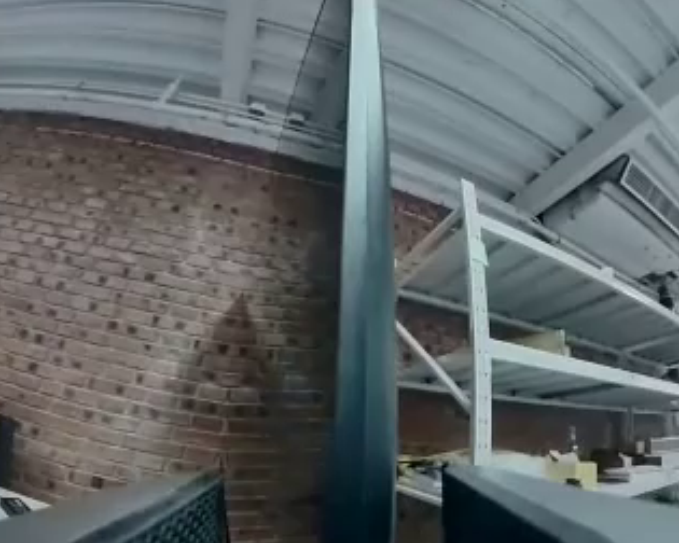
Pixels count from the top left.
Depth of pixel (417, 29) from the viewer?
Looks like 1.37 meters.
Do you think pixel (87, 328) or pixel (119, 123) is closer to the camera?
Pixel (87, 328) is closer to the camera.
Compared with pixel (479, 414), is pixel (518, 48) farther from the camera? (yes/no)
yes
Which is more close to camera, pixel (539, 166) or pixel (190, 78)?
Pixel (190, 78), it seems.
